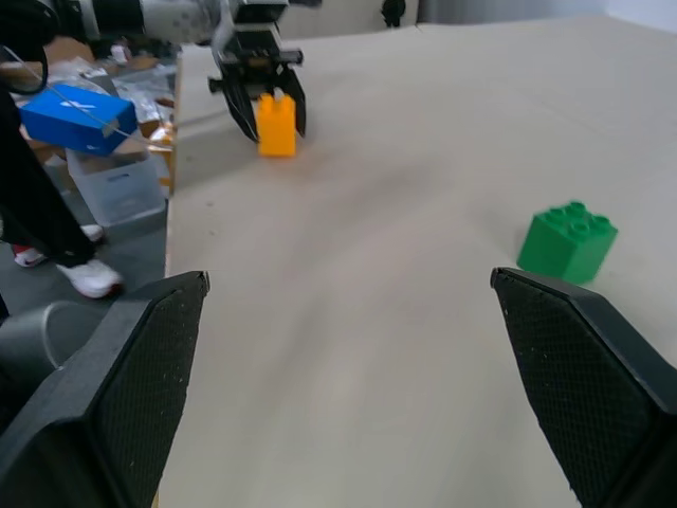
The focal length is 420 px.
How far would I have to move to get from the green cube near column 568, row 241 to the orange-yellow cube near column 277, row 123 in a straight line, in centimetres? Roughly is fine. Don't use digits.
Twenty-three centimetres
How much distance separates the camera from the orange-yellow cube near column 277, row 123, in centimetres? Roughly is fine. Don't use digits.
Thirty-four centimetres
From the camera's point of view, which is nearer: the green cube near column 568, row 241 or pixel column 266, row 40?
The green cube near column 568, row 241
